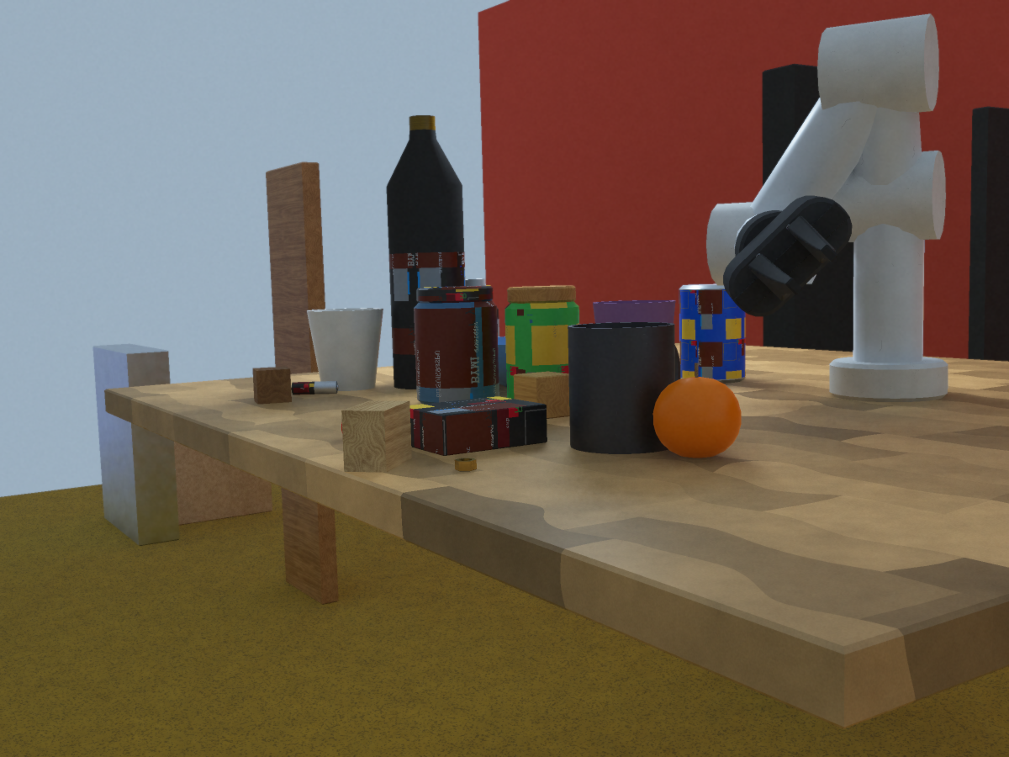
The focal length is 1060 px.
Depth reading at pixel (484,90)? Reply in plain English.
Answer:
I'd estimate 247.0 inches.
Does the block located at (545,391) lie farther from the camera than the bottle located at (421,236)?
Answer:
No.
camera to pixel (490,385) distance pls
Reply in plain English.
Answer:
It's roughly 41.4 inches from the lens.
